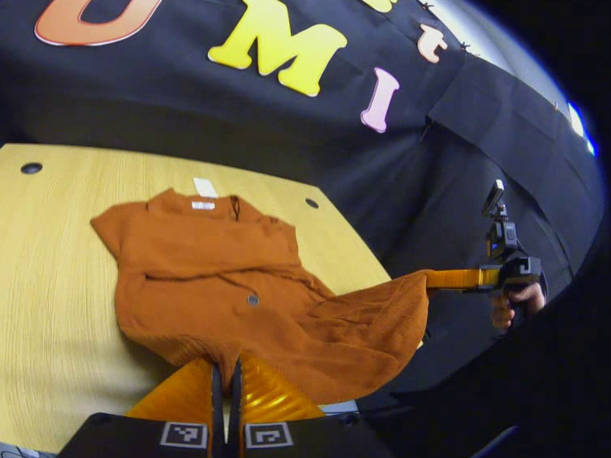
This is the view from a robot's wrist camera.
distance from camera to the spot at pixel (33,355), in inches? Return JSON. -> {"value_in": 5.0}
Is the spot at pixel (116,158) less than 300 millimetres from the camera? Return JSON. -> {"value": false}
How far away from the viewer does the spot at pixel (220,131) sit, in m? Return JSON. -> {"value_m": 0.651}
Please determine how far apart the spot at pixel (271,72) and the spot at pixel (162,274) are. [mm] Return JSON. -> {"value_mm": 622}
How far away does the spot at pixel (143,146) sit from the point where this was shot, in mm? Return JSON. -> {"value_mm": 565}
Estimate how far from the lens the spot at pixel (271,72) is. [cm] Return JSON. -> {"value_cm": 57.8}
